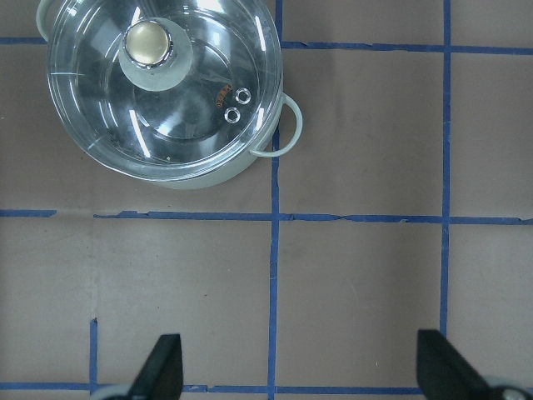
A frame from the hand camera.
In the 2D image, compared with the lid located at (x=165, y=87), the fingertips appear lower.
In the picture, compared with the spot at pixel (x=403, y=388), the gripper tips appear higher.
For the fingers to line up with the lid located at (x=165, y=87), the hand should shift 0.111 m left.
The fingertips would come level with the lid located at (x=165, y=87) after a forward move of 0.220 m.
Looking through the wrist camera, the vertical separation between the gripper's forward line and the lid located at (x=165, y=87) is 0.145 m up.
